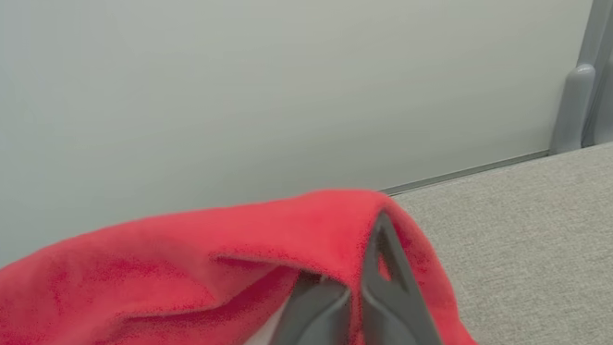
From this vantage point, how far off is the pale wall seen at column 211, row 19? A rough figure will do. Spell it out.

Fifty-one centimetres

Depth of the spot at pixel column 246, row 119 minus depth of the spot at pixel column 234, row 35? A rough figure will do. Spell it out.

Eight centimetres

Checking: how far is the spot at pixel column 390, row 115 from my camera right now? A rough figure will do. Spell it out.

Sixty-two centimetres

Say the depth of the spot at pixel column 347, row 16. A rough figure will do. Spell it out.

Fifty-two centimetres

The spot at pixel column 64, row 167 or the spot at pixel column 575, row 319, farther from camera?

The spot at pixel column 64, row 167

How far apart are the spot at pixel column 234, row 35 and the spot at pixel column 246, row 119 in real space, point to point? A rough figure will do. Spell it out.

Twelve centimetres

